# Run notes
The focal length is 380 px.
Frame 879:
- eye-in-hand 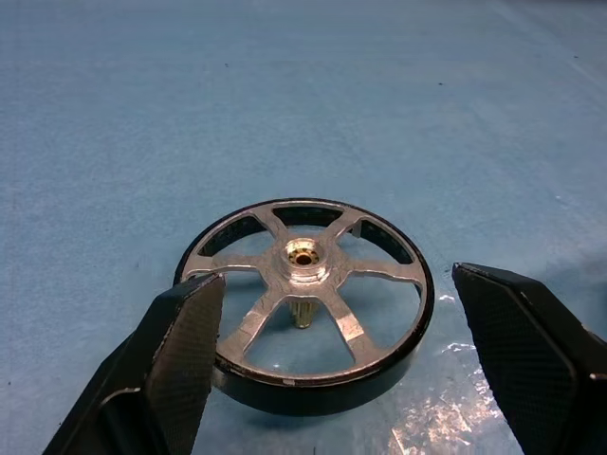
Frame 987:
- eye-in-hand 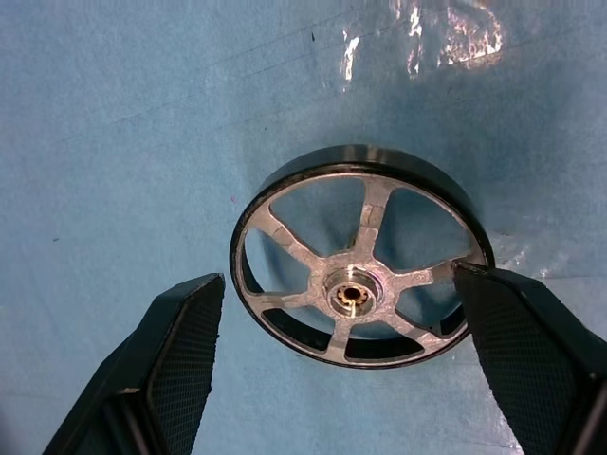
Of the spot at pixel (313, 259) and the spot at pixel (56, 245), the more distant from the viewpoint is the spot at pixel (56, 245).
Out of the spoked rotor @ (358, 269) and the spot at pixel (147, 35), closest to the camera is the spoked rotor @ (358, 269).
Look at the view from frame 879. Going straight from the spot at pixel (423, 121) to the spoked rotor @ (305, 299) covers 0.183 m.
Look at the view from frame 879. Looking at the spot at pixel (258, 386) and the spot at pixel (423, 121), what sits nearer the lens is the spot at pixel (258, 386).
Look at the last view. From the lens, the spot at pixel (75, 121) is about 0.182 m away.
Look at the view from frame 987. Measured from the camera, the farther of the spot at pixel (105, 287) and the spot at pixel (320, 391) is the spot at pixel (105, 287).
